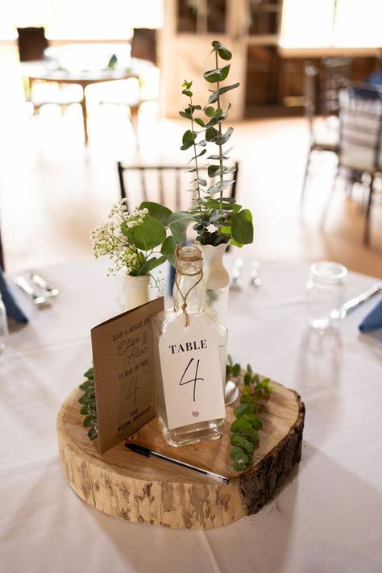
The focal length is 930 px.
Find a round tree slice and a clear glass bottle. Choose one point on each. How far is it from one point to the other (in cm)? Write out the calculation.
Round tree slice: at (176, 483), depth ~ 108.8 cm
Clear glass bottle: at (161, 325), depth ~ 112.3 cm
Offset in the image plane ~ 18.3 cm
Depth offset = 112.3 - 108.8 = 3.5 cm
Total distance = sqrt(offset in the image plane**2 + depth offset**2) = sqrt(18.3**2 + 3.5**2) = 18.6 cm
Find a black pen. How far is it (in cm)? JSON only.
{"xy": [174, 461], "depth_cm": 111.8}
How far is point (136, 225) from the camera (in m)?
1.116
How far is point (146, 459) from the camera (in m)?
1.128
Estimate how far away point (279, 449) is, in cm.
114.1
